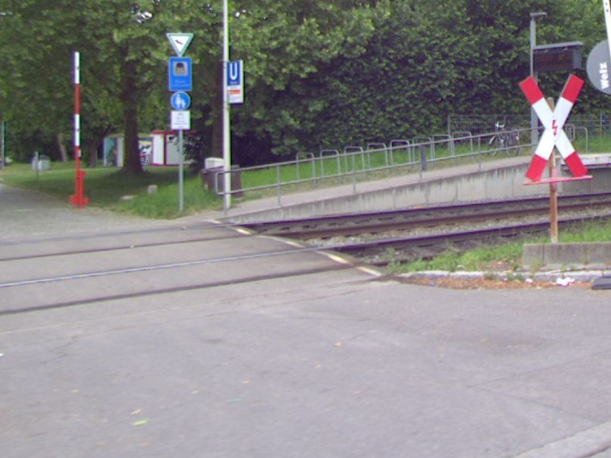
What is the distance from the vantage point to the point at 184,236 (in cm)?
1477

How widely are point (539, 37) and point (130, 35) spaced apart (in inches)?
529

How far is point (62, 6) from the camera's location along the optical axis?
2889 cm

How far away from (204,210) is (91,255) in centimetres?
722

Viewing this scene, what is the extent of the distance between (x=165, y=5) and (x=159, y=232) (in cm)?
1292

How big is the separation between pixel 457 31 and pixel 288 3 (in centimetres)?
573

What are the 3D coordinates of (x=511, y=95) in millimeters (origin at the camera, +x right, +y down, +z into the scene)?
(7412, -4557, 29759)

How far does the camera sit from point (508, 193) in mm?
22296

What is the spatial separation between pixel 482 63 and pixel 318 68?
566 cm

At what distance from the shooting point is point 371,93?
2798 cm

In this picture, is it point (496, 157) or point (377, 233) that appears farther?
point (496, 157)

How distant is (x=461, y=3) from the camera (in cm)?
3053

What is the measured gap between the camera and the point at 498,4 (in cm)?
2825

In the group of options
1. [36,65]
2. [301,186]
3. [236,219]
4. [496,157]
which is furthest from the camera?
[36,65]

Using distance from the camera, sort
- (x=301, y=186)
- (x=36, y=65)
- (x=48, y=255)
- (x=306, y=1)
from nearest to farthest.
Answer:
(x=48, y=255)
(x=301, y=186)
(x=306, y=1)
(x=36, y=65)

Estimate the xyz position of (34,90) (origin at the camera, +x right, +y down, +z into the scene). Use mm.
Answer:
(-9091, -4582, 30137)

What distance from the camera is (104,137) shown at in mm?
79778

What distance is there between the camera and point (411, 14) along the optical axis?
27877mm

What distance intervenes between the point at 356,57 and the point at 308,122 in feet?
9.07

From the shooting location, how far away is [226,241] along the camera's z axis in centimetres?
1378

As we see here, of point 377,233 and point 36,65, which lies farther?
point 36,65

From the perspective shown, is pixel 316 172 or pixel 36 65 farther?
pixel 36 65

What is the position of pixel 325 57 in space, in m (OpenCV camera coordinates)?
(0.64, -5.24, 26.86)
